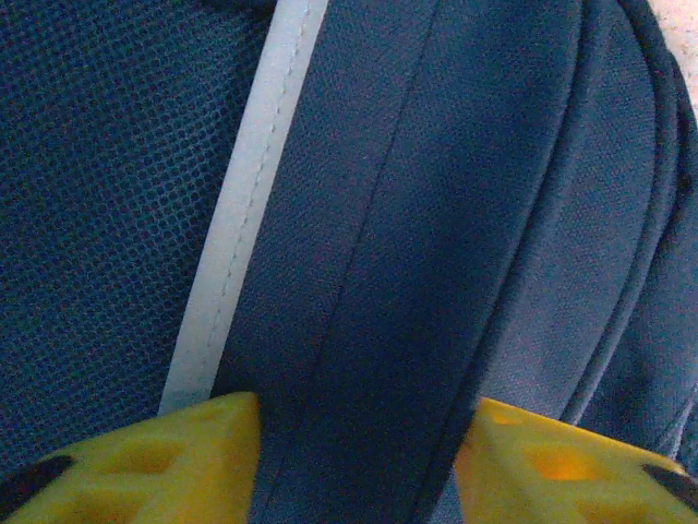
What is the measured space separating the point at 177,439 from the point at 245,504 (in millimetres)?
28

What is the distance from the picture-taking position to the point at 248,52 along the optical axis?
0.280 feet

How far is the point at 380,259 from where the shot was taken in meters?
0.089

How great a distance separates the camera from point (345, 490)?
0.093m

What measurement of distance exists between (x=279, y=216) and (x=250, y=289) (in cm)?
1.6

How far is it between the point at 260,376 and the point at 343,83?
6.1 cm

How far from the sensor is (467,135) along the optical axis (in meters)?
0.087

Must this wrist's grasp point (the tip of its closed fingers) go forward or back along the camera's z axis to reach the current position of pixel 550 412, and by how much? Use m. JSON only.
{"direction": "forward", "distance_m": 0.021}

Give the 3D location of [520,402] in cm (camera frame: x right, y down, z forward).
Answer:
(4.4, 3.6, 10.7)

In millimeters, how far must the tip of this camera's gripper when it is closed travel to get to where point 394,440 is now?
10

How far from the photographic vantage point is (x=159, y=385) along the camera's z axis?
3.50 inches

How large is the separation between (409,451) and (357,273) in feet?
0.128

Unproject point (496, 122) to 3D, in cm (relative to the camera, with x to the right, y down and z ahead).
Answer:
(3.0, -2.8, 8.5)

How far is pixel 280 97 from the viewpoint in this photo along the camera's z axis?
0.265 ft

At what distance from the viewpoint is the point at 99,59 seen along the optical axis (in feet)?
0.272

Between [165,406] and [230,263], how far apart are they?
0.032 meters

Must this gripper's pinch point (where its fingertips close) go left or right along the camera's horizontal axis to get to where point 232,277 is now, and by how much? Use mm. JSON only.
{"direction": "left", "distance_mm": 24}

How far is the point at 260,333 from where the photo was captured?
8.6 centimetres

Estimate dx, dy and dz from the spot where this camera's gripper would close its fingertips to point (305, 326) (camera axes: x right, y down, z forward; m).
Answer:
(-0.010, -0.021, -0.005)

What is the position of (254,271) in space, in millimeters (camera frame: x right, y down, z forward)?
(-19, 2, 84)

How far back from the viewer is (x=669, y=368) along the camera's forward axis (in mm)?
128

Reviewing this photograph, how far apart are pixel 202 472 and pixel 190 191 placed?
0.179 feet
